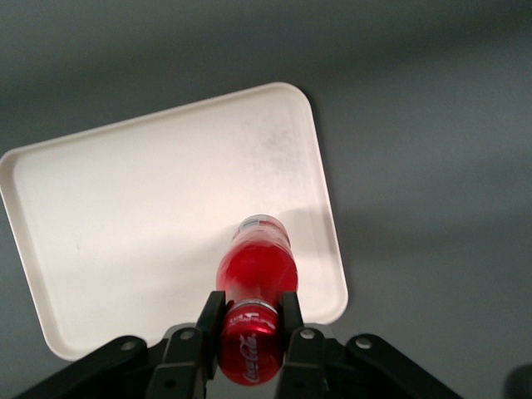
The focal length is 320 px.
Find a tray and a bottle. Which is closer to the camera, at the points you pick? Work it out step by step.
Tray: pixel (126, 211), depth ≈ 36.7 cm
Bottle: pixel (258, 270), depth ≈ 15.8 cm
Compare the depths: 15.8 < 36.7
Closer to the camera: bottle
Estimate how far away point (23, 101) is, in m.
0.36
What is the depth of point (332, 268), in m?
0.35
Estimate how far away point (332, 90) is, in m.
0.33
